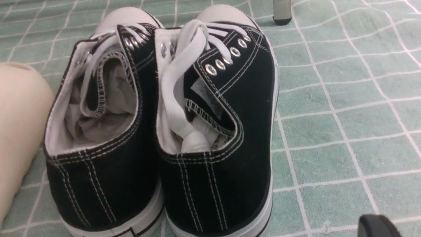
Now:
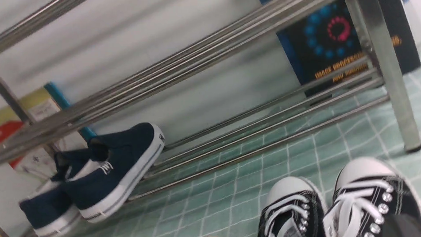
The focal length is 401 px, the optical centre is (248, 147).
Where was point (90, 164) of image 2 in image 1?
out of view
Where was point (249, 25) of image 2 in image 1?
out of view
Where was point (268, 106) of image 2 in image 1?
out of view
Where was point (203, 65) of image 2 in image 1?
out of view
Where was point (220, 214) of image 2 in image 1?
[37, 45]
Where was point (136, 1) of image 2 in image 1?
out of view
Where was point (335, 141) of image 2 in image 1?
out of view
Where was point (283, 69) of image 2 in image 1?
out of view
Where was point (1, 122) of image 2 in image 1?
out of view
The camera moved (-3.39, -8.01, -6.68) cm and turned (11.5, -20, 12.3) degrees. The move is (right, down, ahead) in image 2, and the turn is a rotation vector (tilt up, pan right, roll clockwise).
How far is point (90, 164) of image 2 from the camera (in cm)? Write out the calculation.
Match in image 1: out of view, so can't triangulate
Estimated depth ≈ 70.9 cm
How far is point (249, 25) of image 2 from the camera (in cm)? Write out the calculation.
Match in image 1: out of view, so can't triangulate
Estimated depth ≈ 46.8 cm
